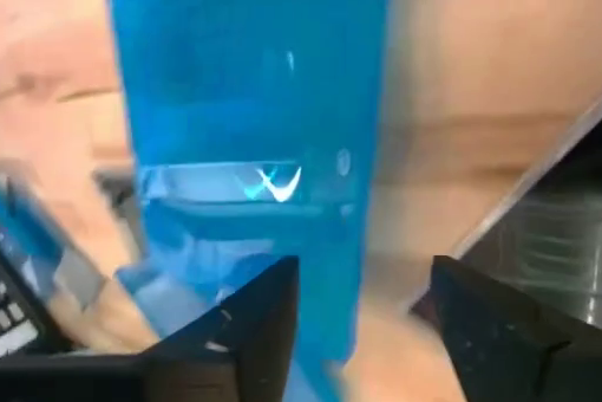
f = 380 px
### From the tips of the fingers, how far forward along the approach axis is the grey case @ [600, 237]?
1.4 cm

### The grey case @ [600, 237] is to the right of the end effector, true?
yes

